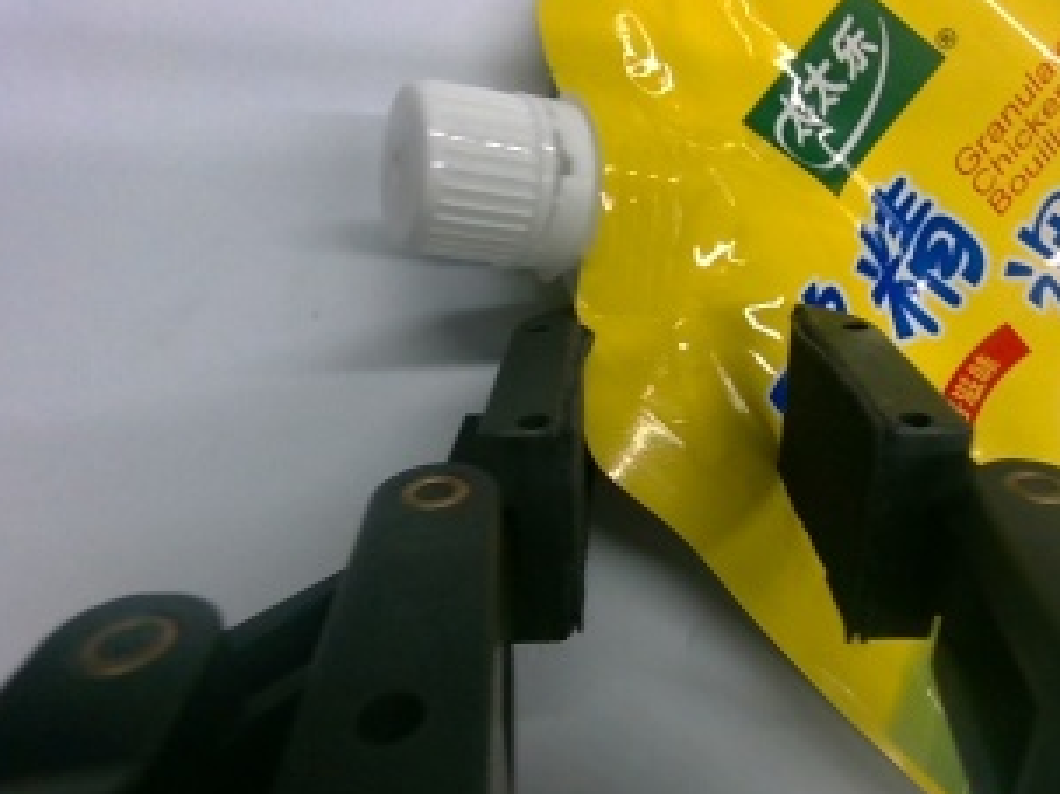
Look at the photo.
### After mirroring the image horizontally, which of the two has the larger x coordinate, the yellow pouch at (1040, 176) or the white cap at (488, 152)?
The white cap

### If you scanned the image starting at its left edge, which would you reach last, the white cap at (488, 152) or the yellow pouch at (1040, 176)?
The yellow pouch

